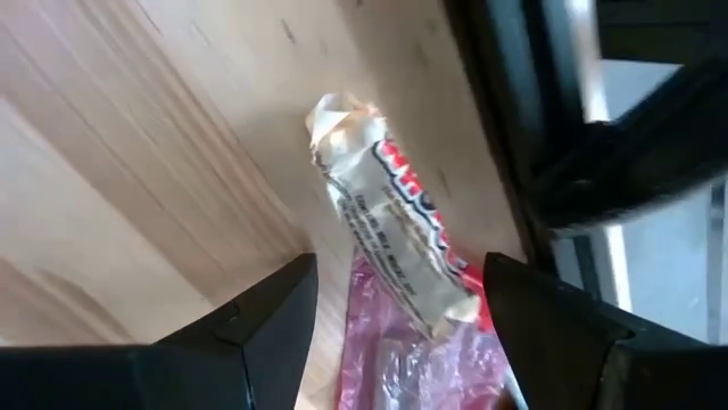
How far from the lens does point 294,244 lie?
0.353ft

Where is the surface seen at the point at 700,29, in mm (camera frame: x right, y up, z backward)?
(97, 52, -108)

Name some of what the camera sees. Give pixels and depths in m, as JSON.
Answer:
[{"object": "pink packet", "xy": [404, 353], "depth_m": 0.128}]

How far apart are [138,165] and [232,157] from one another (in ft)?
0.070

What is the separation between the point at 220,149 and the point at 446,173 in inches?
2.55

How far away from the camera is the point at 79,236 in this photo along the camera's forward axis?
0.089 metres

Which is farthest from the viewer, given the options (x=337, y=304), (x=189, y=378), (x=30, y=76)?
(x=337, y=304)

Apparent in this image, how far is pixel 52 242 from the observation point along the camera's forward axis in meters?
0.088

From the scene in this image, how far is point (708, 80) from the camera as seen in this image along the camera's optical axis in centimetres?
9.2

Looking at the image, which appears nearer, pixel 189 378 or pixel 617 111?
pixel 189 378

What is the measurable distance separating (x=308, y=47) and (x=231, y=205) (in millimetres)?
45

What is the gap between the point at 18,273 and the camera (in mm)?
88

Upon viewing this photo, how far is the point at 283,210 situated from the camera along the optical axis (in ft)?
0.336

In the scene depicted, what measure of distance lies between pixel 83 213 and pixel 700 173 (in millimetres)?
145

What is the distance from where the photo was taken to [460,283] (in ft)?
0.341

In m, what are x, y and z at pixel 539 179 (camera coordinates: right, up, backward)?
(0.049, 0.007, -0.106)

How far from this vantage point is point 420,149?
4.23 inches

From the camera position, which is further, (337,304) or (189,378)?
(337,304)
